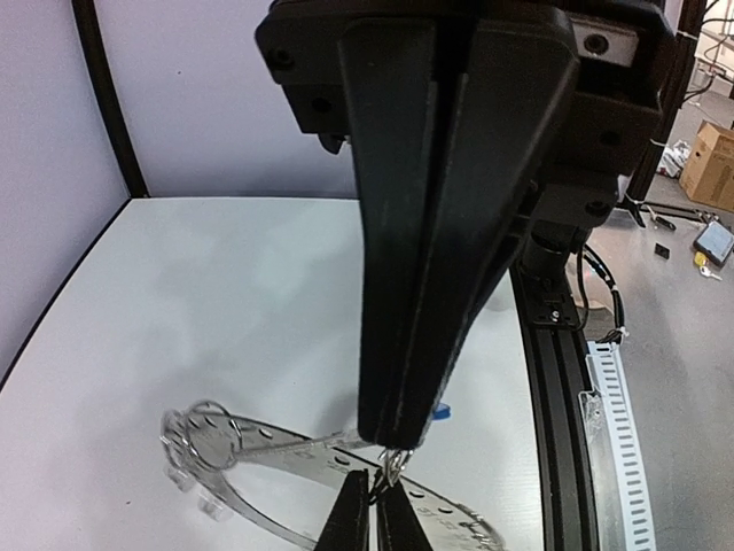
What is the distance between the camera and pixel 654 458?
1.052ft

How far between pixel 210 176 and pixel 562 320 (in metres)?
0.662

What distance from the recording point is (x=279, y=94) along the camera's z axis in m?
0.593

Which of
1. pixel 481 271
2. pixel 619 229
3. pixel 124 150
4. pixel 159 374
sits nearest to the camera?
pixel 481 271

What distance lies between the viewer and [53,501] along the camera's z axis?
296 mm

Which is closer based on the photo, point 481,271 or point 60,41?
point 481,271

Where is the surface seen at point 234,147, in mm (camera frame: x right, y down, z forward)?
(-230, -239, 672)

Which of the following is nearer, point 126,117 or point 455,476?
point 455,476

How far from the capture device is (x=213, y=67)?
565 millimetres

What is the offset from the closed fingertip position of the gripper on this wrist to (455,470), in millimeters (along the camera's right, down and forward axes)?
(91, 132, 253)

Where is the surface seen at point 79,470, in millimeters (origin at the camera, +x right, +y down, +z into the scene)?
(-315, 215, 328)

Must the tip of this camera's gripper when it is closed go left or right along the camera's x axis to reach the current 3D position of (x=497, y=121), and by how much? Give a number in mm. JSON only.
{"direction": "right", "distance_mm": 20}

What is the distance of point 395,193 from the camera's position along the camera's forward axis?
62 millimetres

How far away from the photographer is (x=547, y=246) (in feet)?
1.509

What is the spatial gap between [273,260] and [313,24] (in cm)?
50.7

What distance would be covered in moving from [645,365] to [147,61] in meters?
0.907

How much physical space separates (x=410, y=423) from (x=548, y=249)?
0.462 m

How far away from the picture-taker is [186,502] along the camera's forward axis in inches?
12.55

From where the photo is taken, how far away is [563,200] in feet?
0.325

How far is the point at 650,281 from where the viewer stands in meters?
0.508

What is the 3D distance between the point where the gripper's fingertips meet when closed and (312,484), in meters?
0.288

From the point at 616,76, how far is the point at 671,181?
10.748 feet

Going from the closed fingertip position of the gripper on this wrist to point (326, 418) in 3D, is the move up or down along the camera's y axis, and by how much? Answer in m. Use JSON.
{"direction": "down", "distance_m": 0.090}

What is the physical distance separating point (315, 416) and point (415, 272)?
36.5 centimetres

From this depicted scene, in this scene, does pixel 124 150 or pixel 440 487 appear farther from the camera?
pixel 124 150

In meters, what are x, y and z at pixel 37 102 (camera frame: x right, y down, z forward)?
(-0.519, -0.282, 0.440)

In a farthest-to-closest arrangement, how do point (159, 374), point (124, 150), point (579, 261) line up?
point (124, 150) > point (579, 261) > point (159, 374)
